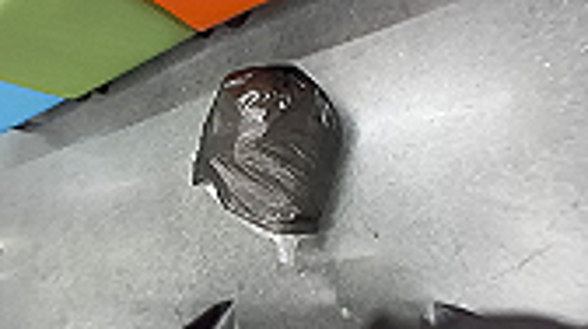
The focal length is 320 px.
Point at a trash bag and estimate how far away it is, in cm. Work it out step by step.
Position in the image: (271, 152)
Endpoints: (247, 217), (297, 67)
Apparent size = sqrt((297 - 247)^2 + (217 - 67)^2) = 158 px
True size ≈ 30.4 cm
Depth = focal length * true size / apparent size = 320 * 30.4 / 158 = 61.6 cm
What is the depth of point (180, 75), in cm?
100.9
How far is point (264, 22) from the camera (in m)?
0.861
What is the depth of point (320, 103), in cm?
62.1
